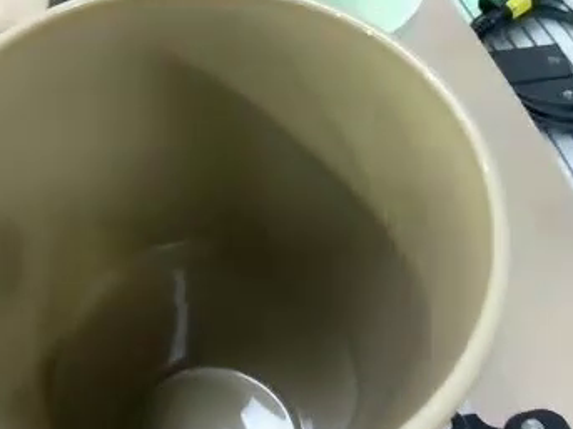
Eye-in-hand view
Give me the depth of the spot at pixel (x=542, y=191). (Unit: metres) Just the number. 0.480
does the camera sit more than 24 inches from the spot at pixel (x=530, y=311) No
